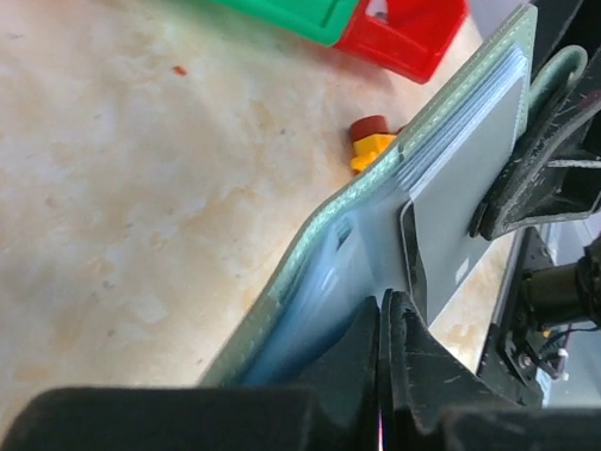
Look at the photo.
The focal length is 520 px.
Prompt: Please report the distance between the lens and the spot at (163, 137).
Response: 26.5cm, roughly.

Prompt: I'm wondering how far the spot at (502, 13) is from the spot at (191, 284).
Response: That's roughly 60.0cm.

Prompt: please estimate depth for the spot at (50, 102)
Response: Its depth is about 23.1cm.

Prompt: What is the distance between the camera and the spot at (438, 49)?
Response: Around 40.9cm.

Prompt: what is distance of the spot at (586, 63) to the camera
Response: I'd say 16.7cm.

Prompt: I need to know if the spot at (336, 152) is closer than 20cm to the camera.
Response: No

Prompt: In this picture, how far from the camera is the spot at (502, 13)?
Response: Close to 65.7cm.

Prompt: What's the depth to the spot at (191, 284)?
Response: The spot at (191, 284) sits about 25.6cm away.

